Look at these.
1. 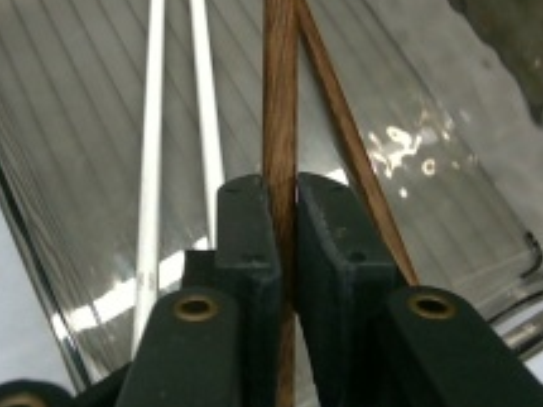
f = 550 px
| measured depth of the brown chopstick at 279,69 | 0.09 m |
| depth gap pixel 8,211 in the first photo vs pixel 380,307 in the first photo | 0.11 m |
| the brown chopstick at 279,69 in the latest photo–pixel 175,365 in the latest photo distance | 0.05 m |
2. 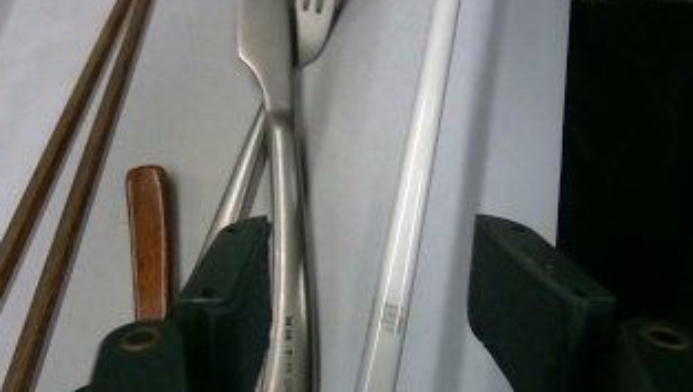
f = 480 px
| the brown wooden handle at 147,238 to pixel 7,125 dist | 0.08 m |
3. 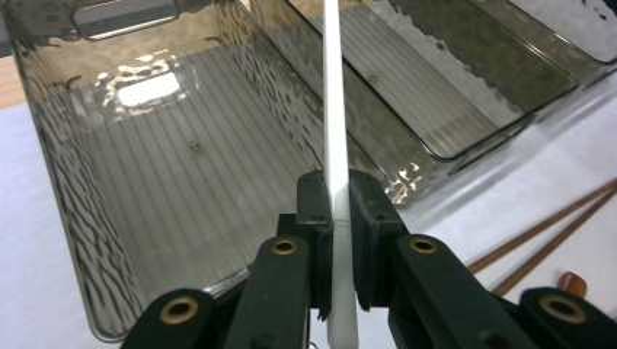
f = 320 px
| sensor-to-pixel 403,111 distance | 0.30 m |
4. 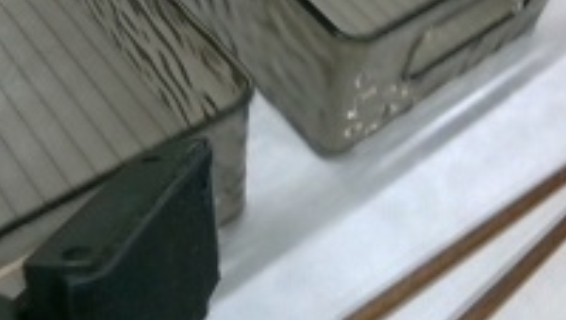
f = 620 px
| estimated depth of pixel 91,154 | 0.26 m |
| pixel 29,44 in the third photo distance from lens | 0.24 m |
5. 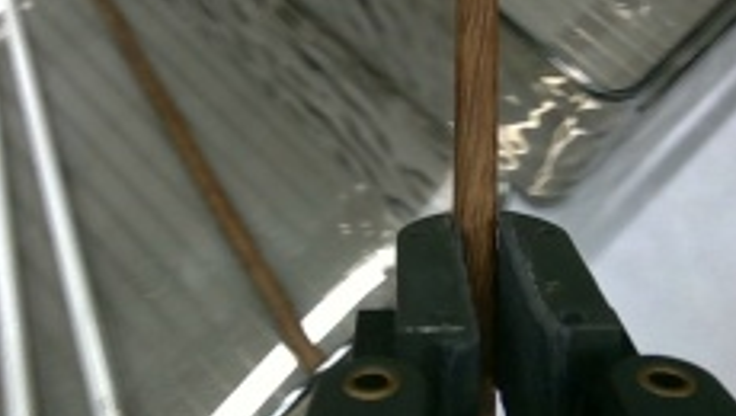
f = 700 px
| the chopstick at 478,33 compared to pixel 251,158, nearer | the chopstick at 478,33 |
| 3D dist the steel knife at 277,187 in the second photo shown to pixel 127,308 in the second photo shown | 0.07 m |
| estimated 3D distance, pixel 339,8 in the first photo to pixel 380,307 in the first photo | 0.18 m |
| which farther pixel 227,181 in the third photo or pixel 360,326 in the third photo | pixel 227,181 in the third photo |
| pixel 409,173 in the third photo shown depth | 0.21 m |
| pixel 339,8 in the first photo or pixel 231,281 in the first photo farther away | pixel 339,8 in the first photo |
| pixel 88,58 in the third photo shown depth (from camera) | 0.29 m |
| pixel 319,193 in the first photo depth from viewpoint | 0.09 m |
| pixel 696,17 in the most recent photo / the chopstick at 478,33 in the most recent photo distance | 0.22 m |
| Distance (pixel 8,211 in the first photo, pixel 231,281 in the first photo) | 0.14 m |
